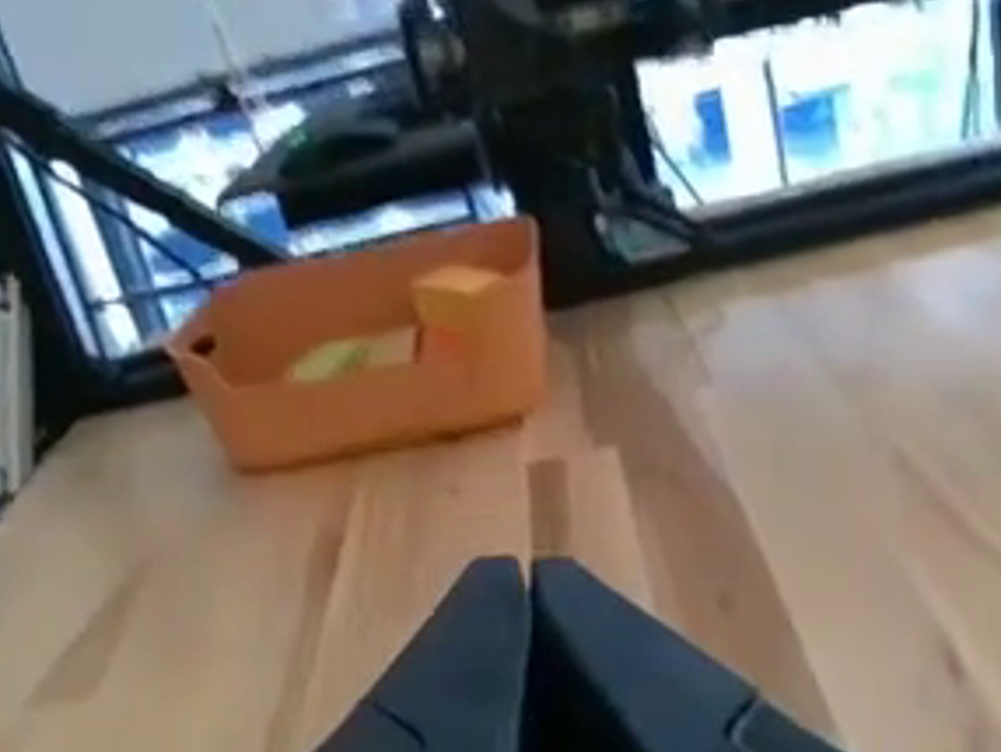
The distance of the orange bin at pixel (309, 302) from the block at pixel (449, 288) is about 11 cm.
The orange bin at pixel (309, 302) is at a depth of 71 cm.
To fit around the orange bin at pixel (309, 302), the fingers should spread 19 cm.
